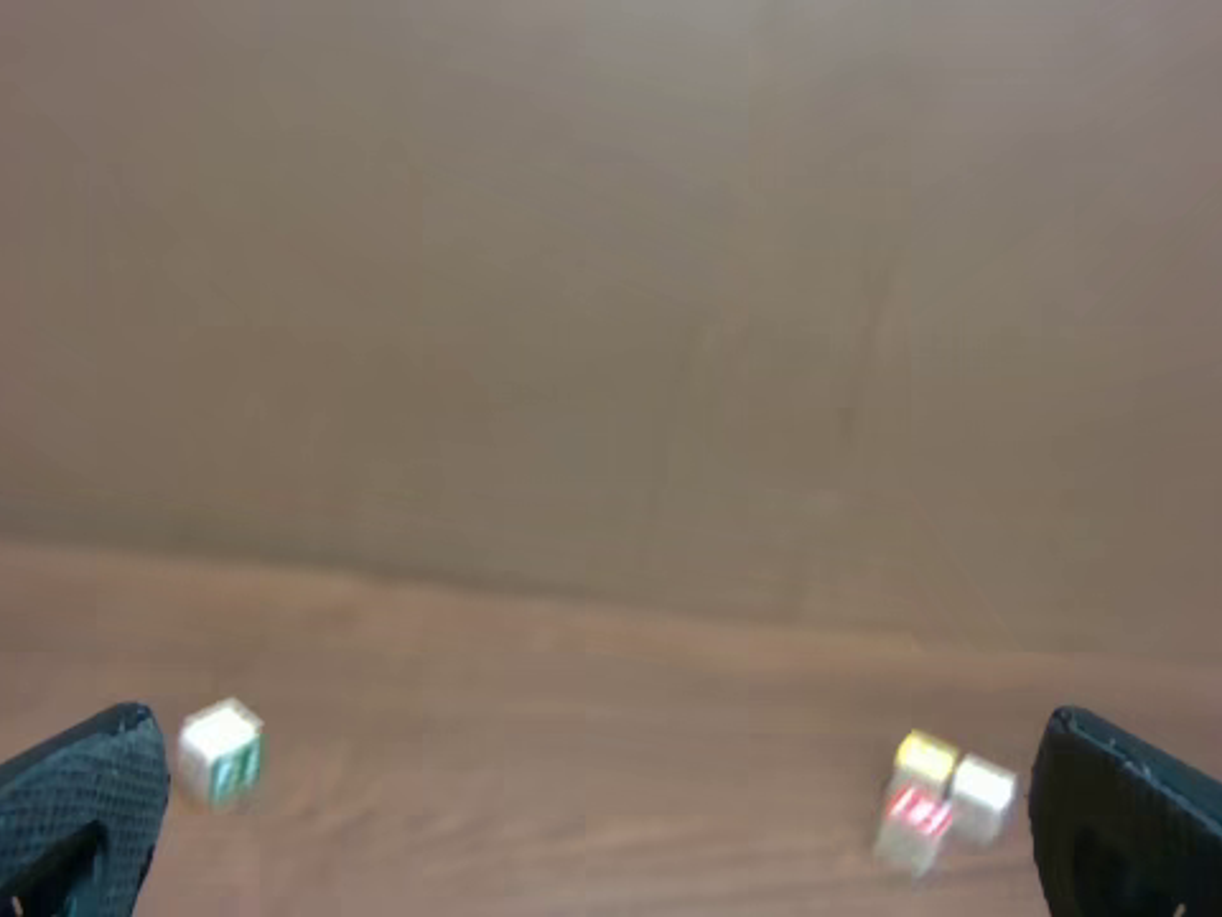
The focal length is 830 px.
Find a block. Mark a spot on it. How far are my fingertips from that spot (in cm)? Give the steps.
Where the fingertips would meet: pixel (580, 752), depth ≈ 9.5 cm
Block: pixel (220, 737), depth ≈ 41.8 cm
Forward = object depth - fingertip depth = 41.8 - 9.5 = 32.3 cm
Right of the fingertips ≈ -18.7 cm
Down from the fingertips ≈ 10.7 cm
Straight-line distance = sqrt(forward^2 + right^2 + down^2) = sqrt(32.3^2 + (-18.7)^2 + 10.7^2) = 38.8 cm
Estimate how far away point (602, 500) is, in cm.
67.7
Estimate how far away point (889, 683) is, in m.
0.639
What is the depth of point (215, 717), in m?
0.430
